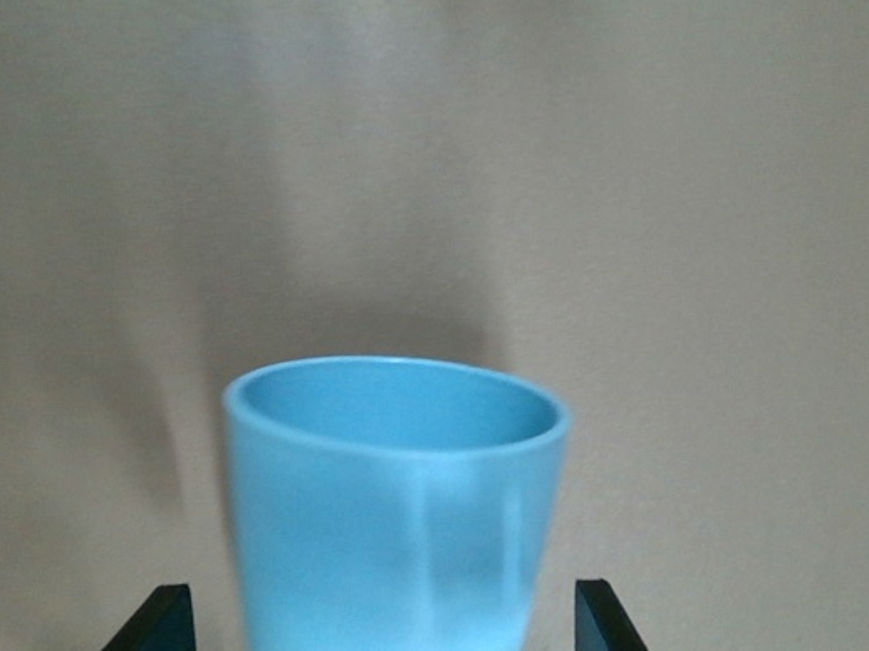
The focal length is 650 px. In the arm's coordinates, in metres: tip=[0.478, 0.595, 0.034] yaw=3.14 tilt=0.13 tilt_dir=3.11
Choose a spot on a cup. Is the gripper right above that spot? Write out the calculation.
Cup: pixel (396, 480)
Where the gripper would land: (385, 594)
Offset right in the picture ≈ 0.001 m
Offset up in the picture ≈ 0.038 m
Picture right, in the arm's axes = (cos(yaw), sin(yaw)) = (cos(3.14), sin(3.14)) = (-1.000, 0.002)
Picture up, in the arm's axes = (-sin(yaw), cos(yaw)) = (-0.002, -1.000)
Move = offset right × picture right + offset up × picture up = 0.001 × (-1.000, 0.002) + 0.038 × (-0.002, -1.000) = (-0.001, -0.038) m
New position = tip + move = (0.478, 0.595) + (-0.001, -0.038) = (0.477, 0.557) m
Distance to move = √((-0.001)² + (-0.038)²) = 0.038 m
Lined up (within 0.02 m)? 0.038 ≥ 0.02, so no
